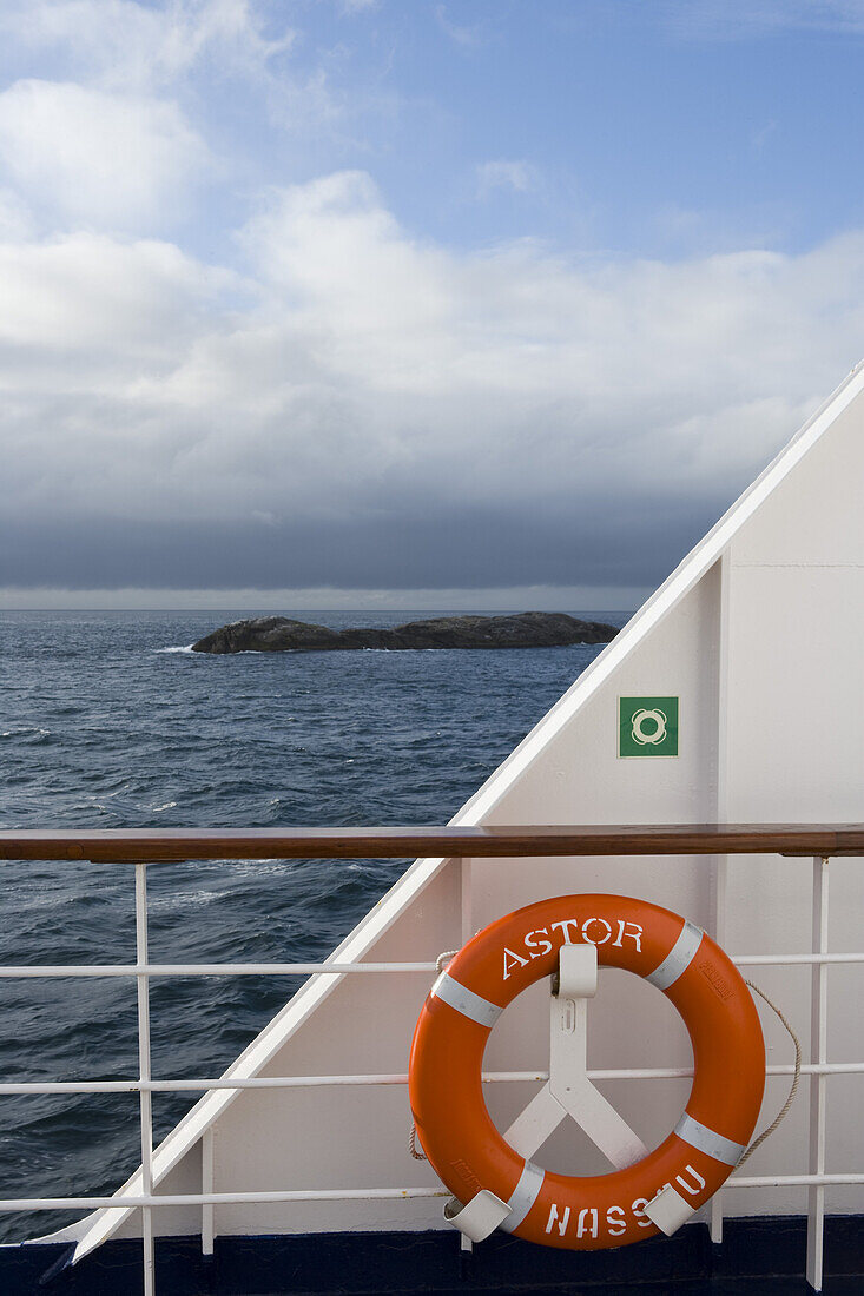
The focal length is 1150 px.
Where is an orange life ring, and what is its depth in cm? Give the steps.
Location: (533, 960)
Edge pixels: (422, 1144), (749, 992)
Apparent size = sqrt((749 - 422)**2 + (1144 - 992)**2) = 361 px
True size ~ 74.0 cm
Depth = focal length * true size / apparent size = 1150 * 74.0 / 361 = 235.7 cm
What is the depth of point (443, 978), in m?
2.370
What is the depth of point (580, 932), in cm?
234.2
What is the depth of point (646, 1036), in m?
2.830
